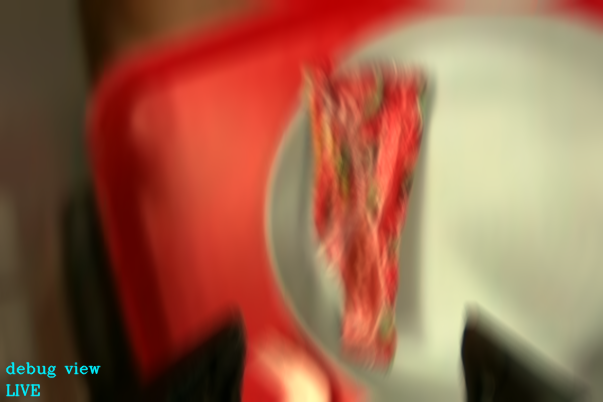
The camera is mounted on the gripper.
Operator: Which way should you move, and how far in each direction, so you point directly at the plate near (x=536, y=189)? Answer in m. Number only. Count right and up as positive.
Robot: 0.081, 0.008
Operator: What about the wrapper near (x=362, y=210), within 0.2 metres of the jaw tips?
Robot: yes
